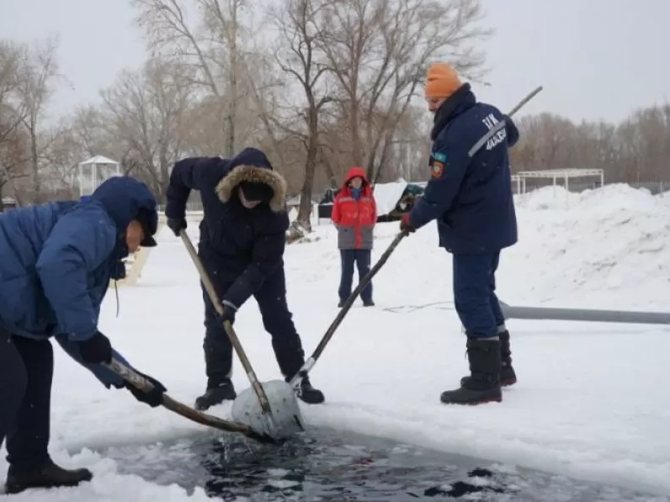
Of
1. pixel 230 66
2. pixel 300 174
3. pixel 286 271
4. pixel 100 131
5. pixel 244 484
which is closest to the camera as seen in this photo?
pixel 244 484

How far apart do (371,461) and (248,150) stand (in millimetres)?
1816

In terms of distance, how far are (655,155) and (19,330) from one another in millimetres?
64238

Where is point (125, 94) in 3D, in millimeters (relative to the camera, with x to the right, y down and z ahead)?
(-13137, -9835, 53411)

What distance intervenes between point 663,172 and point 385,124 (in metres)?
35.8

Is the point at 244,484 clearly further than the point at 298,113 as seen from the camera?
No

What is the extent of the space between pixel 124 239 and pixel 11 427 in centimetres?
93

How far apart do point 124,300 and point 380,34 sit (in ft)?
69.3

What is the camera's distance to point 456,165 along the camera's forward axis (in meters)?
4.58

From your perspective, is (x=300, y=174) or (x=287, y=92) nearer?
(x=287, y=92)

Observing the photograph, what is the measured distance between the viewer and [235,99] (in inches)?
1056

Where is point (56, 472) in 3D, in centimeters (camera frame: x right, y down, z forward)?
(-113, 90, 347)

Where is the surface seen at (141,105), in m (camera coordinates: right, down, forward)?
(-12.13, -9.15, 53.46)

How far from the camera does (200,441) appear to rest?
14.2 feet

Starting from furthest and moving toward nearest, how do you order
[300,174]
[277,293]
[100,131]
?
[100,131], [300,174], [277,293]

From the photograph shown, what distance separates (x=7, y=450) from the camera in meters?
3.45

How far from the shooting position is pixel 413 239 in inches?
625

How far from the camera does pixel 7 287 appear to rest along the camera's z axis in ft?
9.63

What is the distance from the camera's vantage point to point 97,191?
3138 millimetres

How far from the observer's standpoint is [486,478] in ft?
12.0

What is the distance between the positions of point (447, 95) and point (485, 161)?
44cm

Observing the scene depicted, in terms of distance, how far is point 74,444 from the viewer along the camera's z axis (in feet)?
13.6

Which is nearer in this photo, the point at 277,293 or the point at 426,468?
the point at 426,468
